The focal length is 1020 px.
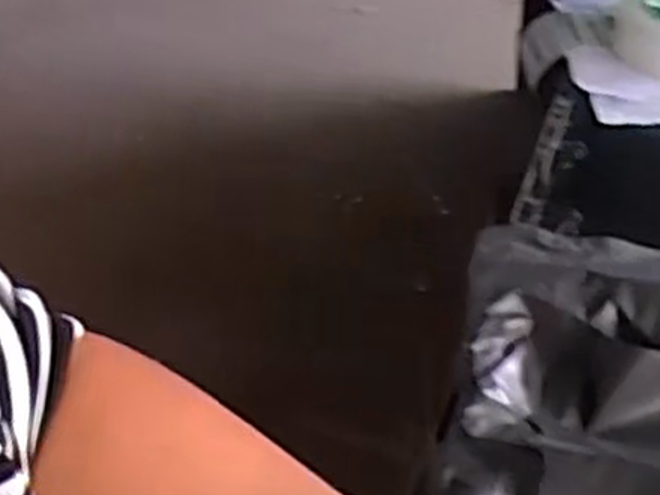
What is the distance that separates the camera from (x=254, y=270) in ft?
6.787

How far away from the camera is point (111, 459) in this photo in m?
0.382

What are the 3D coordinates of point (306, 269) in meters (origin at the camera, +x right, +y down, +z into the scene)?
(-0.042, 0.042, 2.027)

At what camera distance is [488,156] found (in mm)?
1948

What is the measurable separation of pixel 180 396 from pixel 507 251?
360 millimetres

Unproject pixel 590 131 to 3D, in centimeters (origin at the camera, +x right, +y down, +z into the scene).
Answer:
(22.2, -9.9, 84.6)

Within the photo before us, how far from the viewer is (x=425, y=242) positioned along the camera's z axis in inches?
77.70

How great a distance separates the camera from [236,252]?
210.3 cm

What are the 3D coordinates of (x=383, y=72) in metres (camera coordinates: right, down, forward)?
(0.149, -0.473, 2.725)

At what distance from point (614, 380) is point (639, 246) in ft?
0.527

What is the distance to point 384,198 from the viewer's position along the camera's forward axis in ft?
6.640

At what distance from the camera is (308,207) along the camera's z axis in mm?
2084

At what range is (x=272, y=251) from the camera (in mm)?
2083

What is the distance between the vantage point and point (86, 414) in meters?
0.394
